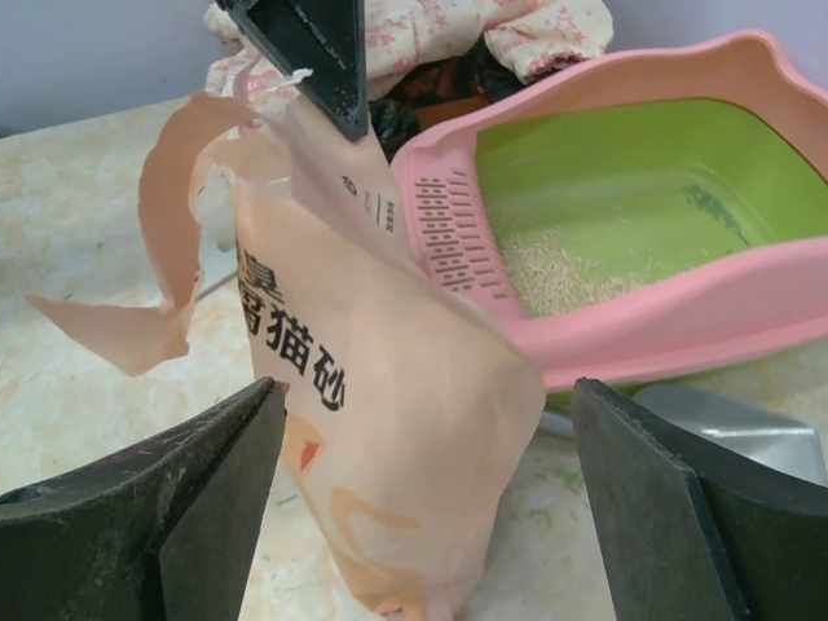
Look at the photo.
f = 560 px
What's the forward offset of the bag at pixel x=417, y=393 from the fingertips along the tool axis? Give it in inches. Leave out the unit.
0.9
